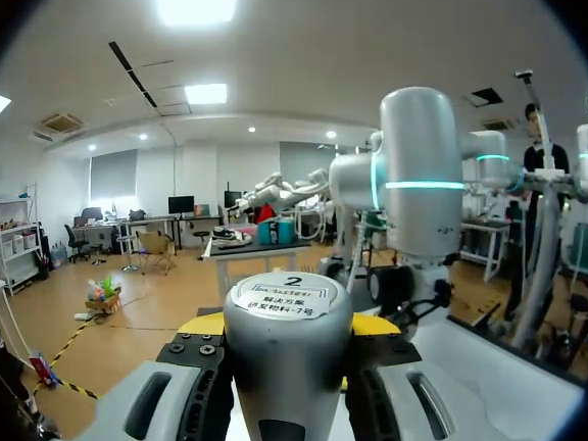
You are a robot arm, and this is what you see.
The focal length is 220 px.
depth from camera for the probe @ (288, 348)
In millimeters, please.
62mm.
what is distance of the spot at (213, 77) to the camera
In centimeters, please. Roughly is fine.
212cm.
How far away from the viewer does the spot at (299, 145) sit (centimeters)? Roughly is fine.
497cm.
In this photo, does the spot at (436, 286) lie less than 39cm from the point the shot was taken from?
Yep.
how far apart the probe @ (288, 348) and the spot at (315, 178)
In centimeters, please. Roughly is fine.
148cm.
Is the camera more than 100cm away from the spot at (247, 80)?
Yep.
